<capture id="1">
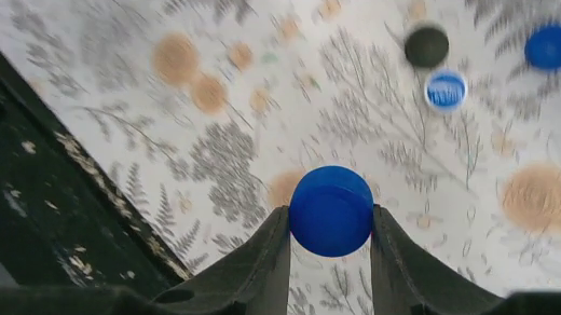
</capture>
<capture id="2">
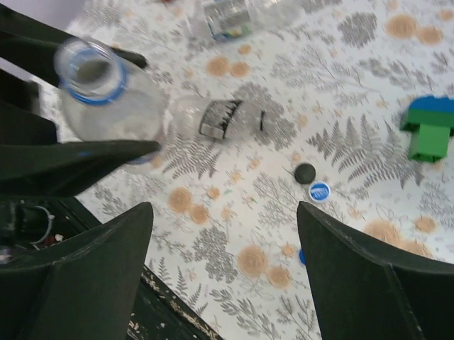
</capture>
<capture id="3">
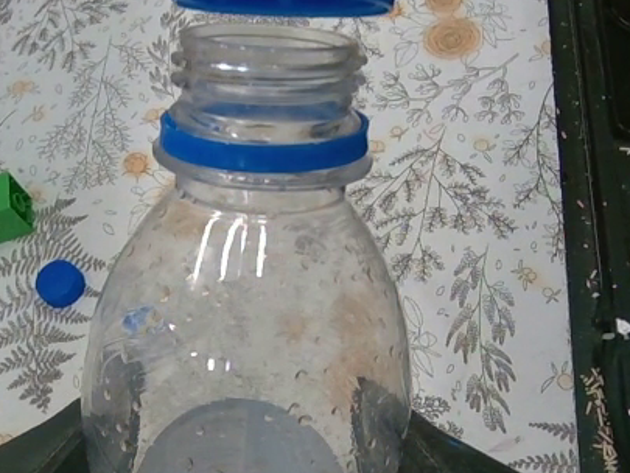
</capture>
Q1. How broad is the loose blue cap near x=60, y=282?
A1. 3.3 cm.

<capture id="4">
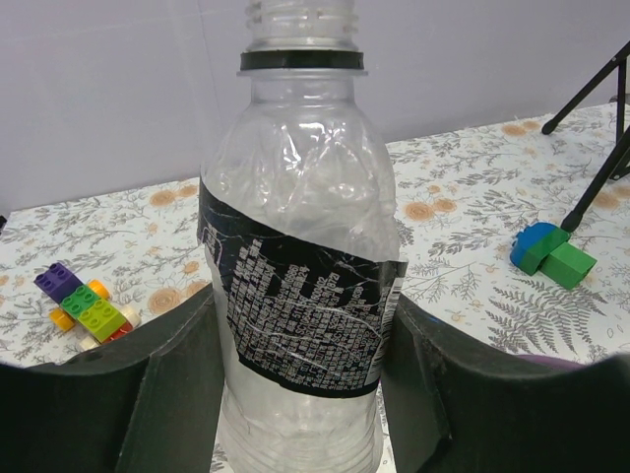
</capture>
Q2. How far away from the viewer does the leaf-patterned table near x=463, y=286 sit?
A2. 45.4 cm.

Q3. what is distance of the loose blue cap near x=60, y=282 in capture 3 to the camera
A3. 39.5 cm.

